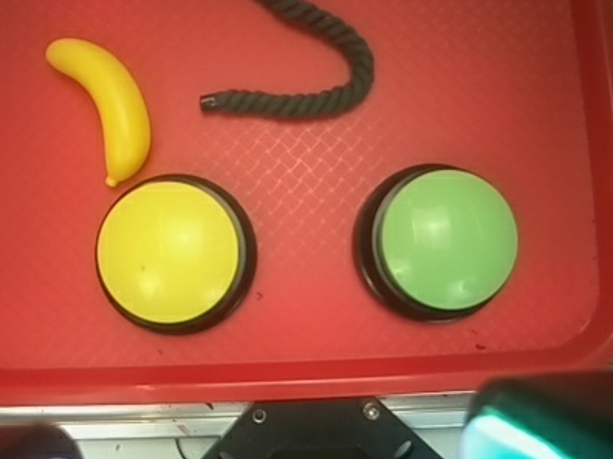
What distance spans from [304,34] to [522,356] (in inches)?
8.82

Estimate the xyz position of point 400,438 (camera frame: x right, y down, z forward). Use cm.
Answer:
(5.0, 10.9, 26.1)

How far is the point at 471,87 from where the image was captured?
30.8 centimetres

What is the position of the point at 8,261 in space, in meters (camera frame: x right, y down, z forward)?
(-0.168, 0.017, 0.276)

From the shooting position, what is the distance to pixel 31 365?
0.27 meters

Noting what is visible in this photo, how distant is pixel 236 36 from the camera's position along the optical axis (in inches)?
11.92

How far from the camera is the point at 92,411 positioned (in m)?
0.27

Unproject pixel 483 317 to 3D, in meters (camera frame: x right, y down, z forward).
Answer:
(0.102, 0.050, 0.292)

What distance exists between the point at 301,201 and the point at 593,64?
19.0 centimetres

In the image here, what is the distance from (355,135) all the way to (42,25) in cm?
19.5

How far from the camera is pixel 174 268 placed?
9.76 inches

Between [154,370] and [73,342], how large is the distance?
1.90 inches

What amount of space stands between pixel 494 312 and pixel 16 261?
0.27m

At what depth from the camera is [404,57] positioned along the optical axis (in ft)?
1.01

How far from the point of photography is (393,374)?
27.2cm

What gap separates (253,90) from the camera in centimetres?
29.9

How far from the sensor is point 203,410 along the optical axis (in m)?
0.27

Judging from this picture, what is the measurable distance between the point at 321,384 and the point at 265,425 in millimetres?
37
